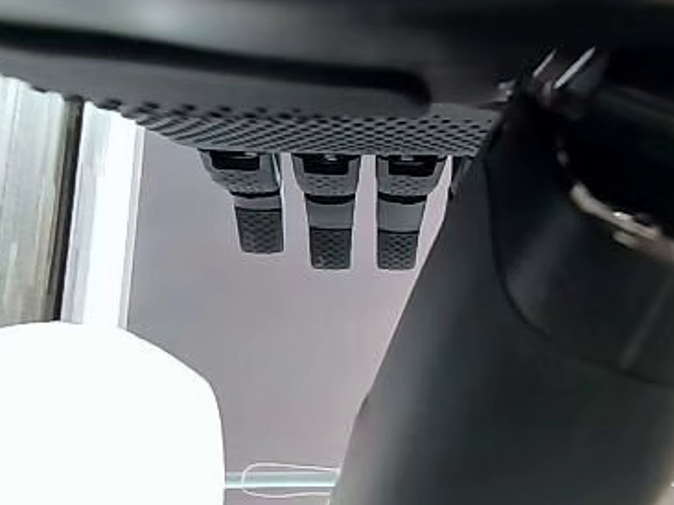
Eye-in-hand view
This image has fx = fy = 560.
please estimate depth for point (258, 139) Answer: 8.9 cm
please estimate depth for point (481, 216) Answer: 6.5 cm
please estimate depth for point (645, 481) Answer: 6.6 cm
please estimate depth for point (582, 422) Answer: 6.4 cm
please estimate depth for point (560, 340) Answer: 6.0 cm
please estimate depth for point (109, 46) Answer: 5.6 cm
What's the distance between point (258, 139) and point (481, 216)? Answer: 4.1 cm
